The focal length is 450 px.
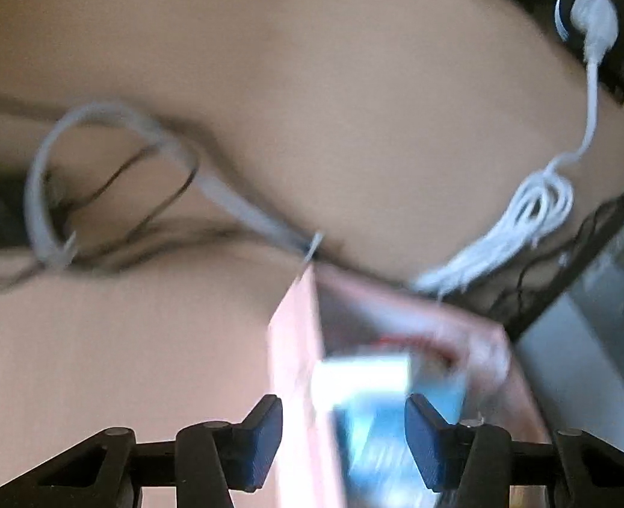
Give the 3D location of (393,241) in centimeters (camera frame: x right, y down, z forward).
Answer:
(7.7, -1.2, 42.6)

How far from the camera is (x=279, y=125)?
328 mm

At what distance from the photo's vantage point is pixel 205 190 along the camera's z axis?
0.347 m

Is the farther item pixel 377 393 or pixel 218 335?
pixel 218 335

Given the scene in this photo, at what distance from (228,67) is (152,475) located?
27.1cm

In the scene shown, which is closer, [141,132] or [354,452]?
[354,452]

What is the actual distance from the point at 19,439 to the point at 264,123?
0.871 feet

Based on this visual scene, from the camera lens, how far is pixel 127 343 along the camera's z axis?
278 mm

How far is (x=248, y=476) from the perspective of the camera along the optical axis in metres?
0.095

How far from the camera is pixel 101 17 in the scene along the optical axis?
9.61 inches

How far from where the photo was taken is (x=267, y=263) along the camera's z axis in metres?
0.410

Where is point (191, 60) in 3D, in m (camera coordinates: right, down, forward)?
(-0.083, -0.132, 0.281)

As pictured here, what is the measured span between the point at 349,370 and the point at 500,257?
0.820 ft

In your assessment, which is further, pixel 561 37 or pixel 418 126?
pixel 418 126

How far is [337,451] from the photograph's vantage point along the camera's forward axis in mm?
216

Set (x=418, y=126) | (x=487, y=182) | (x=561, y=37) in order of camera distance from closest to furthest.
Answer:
(x=561, y=37) → (x=418, y=126) → (x=487, y=182)

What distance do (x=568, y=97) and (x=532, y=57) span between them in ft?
0.202

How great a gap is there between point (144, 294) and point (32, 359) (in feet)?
0.335

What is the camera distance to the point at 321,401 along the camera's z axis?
23.1 cm

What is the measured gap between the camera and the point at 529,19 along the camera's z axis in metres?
0.291

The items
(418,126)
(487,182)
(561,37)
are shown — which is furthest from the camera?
(487,182)

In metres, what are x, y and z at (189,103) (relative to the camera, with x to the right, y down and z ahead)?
(-0.088, -0.108, 0.301)

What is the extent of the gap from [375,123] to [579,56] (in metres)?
0.189
